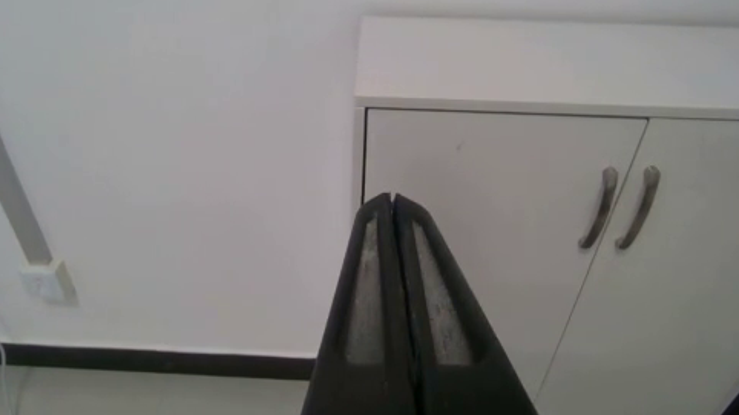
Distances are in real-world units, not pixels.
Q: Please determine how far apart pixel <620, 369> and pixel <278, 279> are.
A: around 50.7 centimeters
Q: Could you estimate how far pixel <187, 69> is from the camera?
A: around 62.7 centimeters
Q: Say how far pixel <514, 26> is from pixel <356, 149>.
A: around 29.2 centimeters
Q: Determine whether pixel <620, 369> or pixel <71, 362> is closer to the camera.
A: pixel <620, 369>
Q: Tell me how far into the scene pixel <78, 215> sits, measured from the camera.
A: around 74.7 centimeters
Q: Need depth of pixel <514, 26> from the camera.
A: around 58.0 centimeters
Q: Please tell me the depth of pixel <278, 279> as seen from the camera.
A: around 82.4 centimeters
